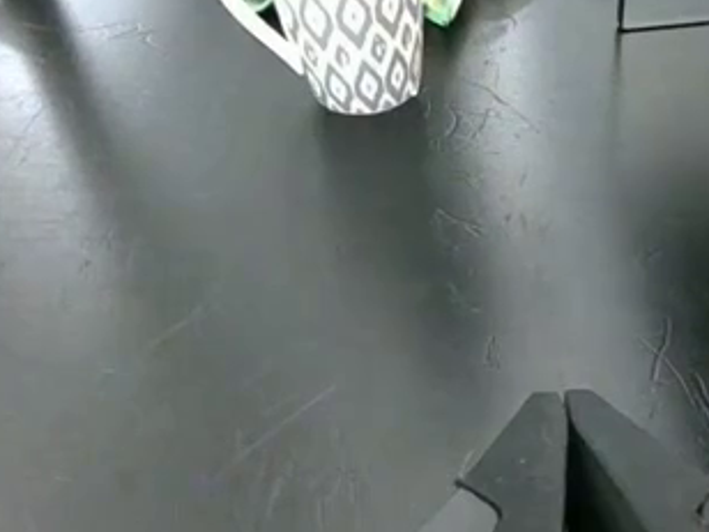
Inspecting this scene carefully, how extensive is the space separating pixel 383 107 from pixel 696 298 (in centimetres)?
21.4

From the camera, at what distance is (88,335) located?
0.35 m

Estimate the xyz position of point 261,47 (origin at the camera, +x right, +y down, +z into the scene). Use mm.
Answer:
(-59, -145, 516)

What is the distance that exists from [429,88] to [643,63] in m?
0.13

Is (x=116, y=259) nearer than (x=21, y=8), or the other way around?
(x=116, y=259)

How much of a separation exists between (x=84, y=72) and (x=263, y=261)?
0.800 ft

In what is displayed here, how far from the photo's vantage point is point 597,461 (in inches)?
2.96

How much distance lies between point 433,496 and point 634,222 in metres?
0.16

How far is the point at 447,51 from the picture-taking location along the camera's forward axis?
0.47m

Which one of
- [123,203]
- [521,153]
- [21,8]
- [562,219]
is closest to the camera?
[562,219]

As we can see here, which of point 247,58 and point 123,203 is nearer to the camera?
point 123,203

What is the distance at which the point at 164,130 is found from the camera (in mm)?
462

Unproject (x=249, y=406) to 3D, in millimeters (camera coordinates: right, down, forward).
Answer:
(-40, 56, 308)

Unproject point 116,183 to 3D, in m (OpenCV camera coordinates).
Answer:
(-0.126, -0.044, 0.433)

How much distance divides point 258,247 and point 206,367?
2.83 inches

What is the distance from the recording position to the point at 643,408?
10.47 inches

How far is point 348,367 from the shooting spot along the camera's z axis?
12.25 inches

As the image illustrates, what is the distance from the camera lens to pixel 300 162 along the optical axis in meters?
0.42

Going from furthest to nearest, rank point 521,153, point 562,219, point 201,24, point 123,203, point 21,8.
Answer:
point 21,8 > point 201,24 > point 123,203 > point 521,153 > point 562,219

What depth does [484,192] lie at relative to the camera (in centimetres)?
37.2

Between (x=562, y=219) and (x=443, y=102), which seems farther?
(x=443, y=102)

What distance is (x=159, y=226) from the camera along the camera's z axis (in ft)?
1.31

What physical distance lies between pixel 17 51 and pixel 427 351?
40.9cm
